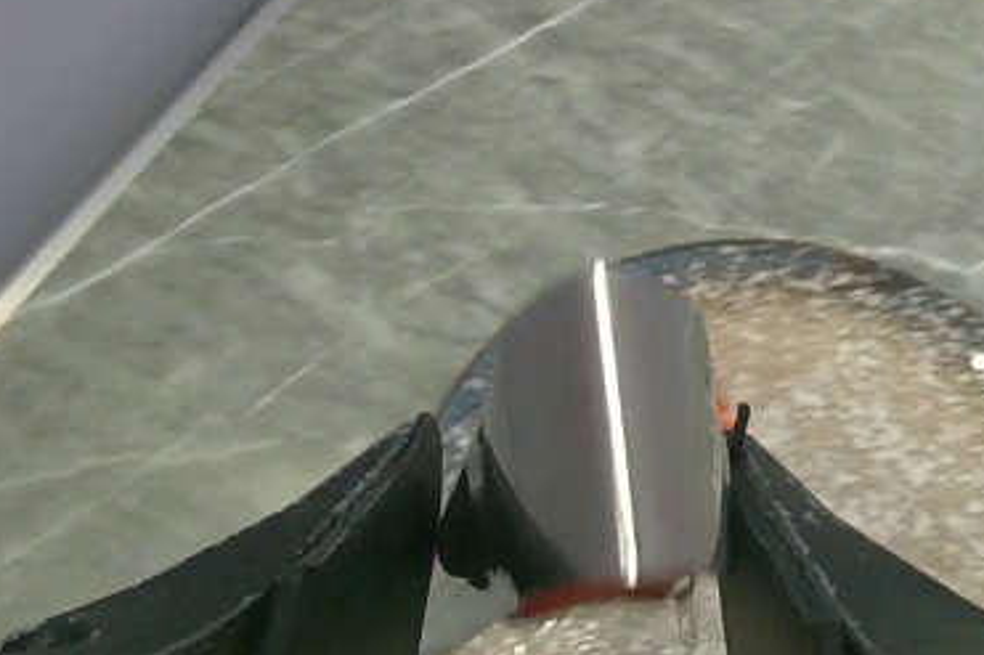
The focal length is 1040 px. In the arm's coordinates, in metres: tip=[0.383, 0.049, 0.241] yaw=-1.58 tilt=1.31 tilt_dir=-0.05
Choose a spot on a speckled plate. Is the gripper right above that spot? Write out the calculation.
Speckled plate: at (940, 454)
Spot straight below the gripper: (575, 450)
Error right in the picture ≈ 0.166 m
Error up in the picture ≈ 0.076 m
Picture right, in the arm's axes = (cos(yaw), sin(yaw)) = (cos(-1.58), sin(-1.58)) = (-0.009, -1.000)
Picture up, in the arm's axes = (-sin(yaw), cos(yaw)) = (1.000, -0.009)
Move = error right × picture right + error up × picture up = 0.166 × (-0.009, -1.000) + 0.076 × (1.000, -0.009) = (0.075, -0.167) m
Target = tip + move = (0.383, 0.049) + (0.075, -0.167) = (0.458, -0.118) m
Length of the move = √(0.075² + (-0.167)²) = 0.183 m
Lined up (within 0.02 m)? 0.183 ≥ 0.02, so no
